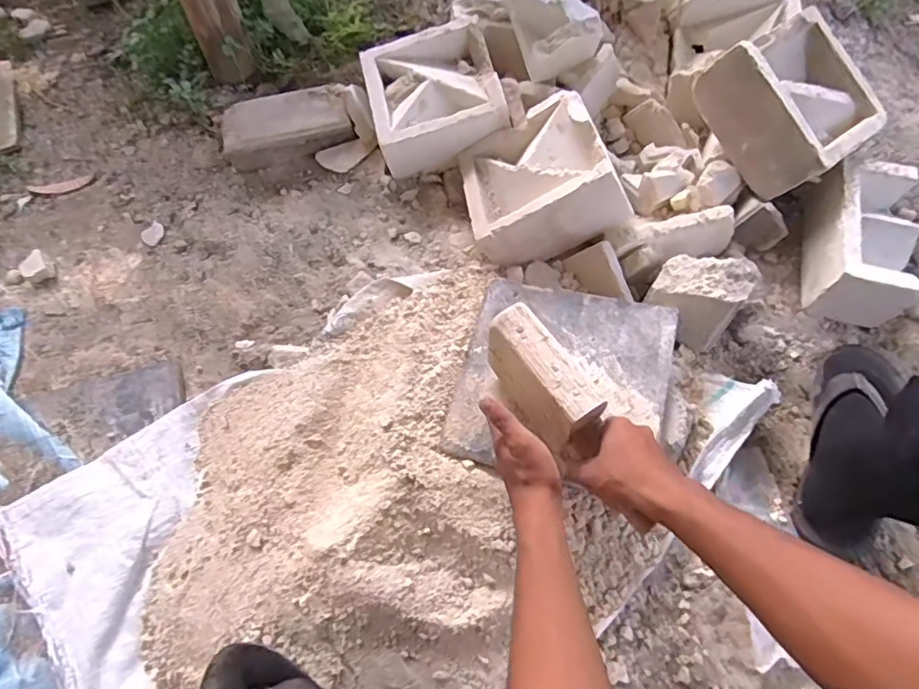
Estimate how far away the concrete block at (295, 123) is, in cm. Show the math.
Edge pixels: (222, 142), (347, 111)
Real size ~ 22.0 cm
Size in the image = sqrt((347 - 222)**2 + (142 - 111)**2) = 129 px
Focal length ~ 560 px
Distance from the camera = focal length * real size / size in the image = 560 * 22.0 / 129 = 95.5 cm
